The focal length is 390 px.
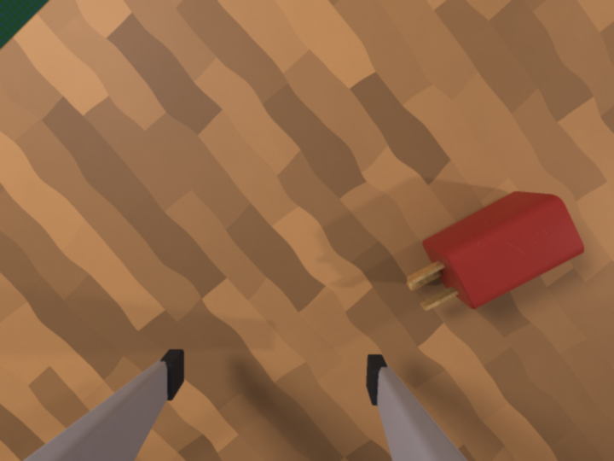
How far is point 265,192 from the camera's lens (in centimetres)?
17.8

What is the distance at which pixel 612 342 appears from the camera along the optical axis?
188mm

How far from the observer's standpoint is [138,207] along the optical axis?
0.587ft

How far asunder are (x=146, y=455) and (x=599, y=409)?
0.748 ft

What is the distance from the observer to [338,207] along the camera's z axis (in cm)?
17.9

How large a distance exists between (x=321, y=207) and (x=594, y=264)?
13.1cm

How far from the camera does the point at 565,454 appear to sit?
0.646ft

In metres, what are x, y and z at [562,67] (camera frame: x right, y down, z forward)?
(0.111, -0.071, 0.170)

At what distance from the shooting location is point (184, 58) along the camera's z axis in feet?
0.556

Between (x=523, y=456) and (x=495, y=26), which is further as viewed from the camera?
(x=523, y=456)

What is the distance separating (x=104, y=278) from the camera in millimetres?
184

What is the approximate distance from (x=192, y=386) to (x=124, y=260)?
0.070 meters

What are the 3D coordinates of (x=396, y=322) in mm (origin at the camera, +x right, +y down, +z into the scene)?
(43, 44, 187)

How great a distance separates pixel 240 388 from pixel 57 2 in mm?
192

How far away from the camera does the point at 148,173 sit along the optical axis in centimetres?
17.7
